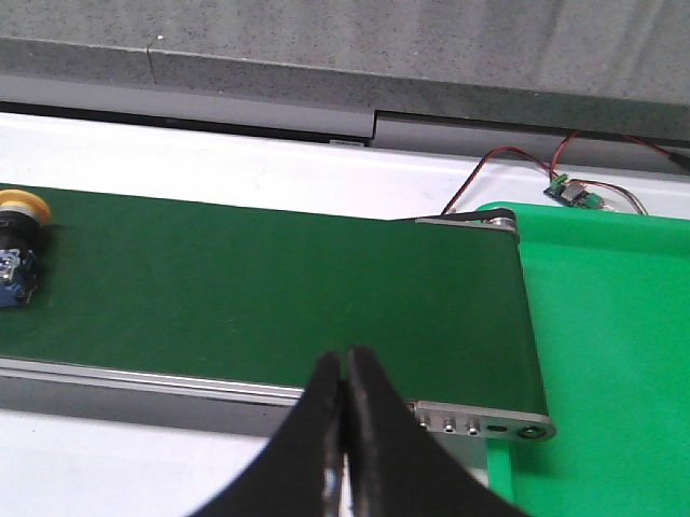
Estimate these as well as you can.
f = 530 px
From the lens, the surface at x=590, y=467 is about 13.6 inches away.
The distance between the lens and the surface at x=111, y=79 is 21.0 inches.
From where the picture was taken, the surface at x=139, y=250 is about 14.7 inches away.
